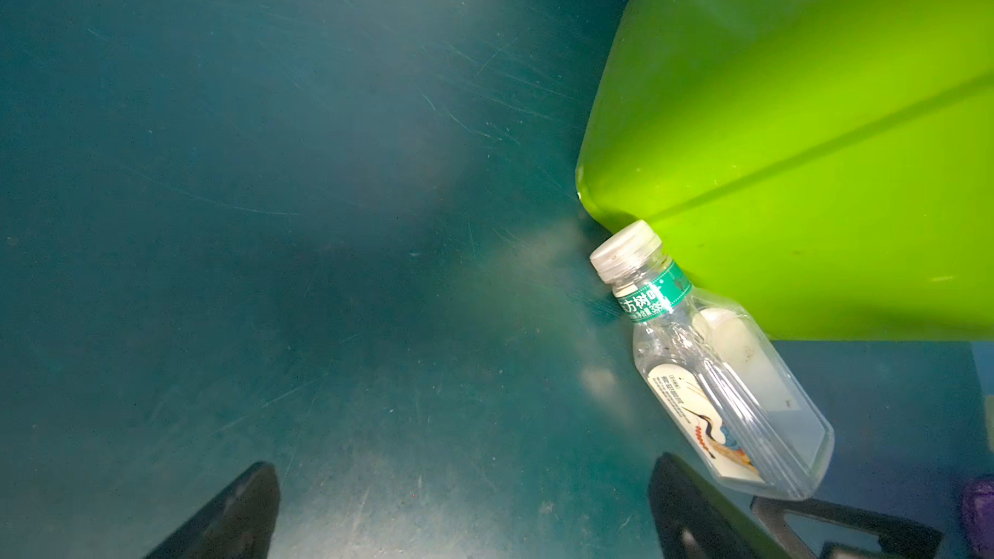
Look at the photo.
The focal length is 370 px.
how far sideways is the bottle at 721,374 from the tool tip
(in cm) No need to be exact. Right: 13 cm
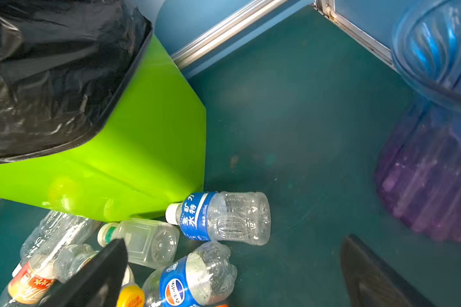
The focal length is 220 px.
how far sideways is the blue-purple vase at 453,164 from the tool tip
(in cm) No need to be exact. Right: 15 cm
